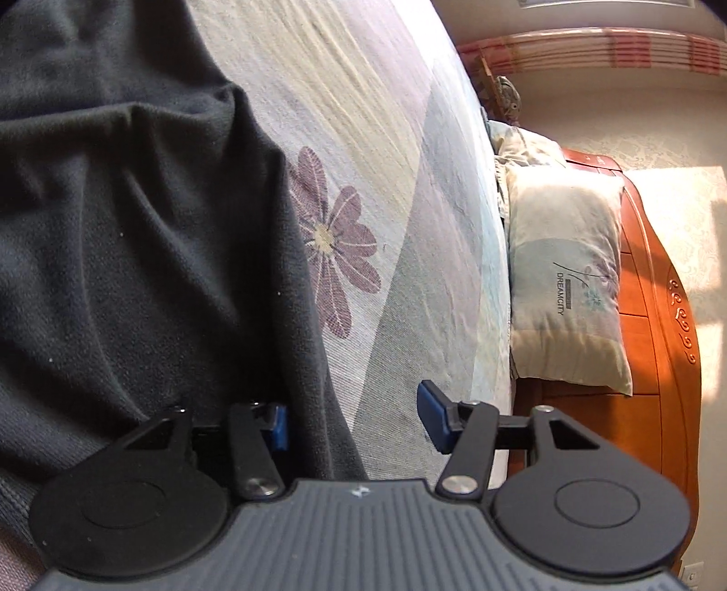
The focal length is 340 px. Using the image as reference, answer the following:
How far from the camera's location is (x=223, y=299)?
0.380ft

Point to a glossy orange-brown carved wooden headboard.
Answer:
(654, 318)

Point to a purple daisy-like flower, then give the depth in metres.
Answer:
[334,254], 0.183 metres

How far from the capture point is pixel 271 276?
12.6cm

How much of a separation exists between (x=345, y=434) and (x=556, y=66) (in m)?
2.370

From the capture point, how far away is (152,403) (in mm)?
89

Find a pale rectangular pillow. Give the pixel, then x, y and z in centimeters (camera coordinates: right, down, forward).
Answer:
[566, 272], at (50.6, -8.5, 71.3)

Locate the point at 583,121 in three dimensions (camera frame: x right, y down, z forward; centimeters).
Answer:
(135.8, -112.8, 147.7)

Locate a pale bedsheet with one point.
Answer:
[400,150]

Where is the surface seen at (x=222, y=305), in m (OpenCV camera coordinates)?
(-0.049, -0.001, 0.115)

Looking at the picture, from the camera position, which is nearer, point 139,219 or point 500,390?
point 139,219

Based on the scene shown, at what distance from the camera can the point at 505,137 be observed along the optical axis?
44.57 inches

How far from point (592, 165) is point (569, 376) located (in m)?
1.098

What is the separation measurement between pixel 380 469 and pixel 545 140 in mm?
1494

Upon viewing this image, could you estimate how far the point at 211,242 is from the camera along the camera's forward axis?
0.112 metres

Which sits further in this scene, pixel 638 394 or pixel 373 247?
pixel 638 394

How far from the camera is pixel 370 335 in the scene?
20.8 cm

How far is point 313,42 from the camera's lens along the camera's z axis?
6.83 inches

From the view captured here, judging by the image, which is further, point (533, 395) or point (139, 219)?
point (533, 395)

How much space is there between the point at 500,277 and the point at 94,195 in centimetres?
72.7

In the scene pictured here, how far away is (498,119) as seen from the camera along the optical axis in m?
1.357
